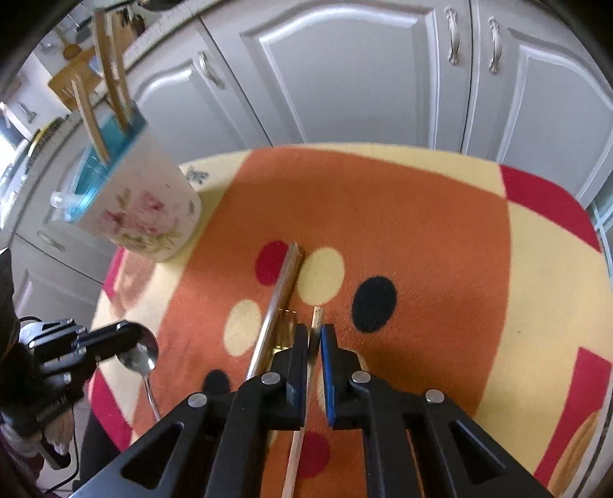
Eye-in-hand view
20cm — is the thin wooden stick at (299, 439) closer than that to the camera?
Yes.

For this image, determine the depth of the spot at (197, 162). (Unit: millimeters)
Around 277mm.

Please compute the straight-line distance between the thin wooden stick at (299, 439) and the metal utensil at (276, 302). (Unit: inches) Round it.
Just about 3in.

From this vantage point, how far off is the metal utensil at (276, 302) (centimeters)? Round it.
Around 15cm.

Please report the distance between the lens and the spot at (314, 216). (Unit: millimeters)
Estimated at 179mm.

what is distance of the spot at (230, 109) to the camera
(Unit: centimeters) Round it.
Its depth is about 43cm.

